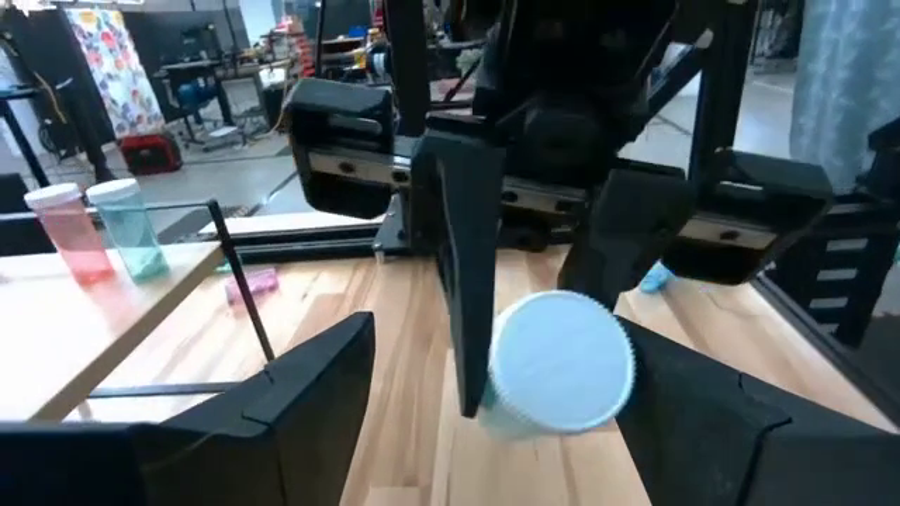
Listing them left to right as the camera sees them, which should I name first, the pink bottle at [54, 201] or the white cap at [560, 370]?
the pink bottle
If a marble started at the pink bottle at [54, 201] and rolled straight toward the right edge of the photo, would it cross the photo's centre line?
yes
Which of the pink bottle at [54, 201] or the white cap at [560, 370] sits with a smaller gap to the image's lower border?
the white cap
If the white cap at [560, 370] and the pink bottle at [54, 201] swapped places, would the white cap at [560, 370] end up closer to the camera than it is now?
no
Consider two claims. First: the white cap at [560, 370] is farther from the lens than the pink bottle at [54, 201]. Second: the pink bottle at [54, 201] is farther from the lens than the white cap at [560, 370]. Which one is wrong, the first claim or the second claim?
the first claim
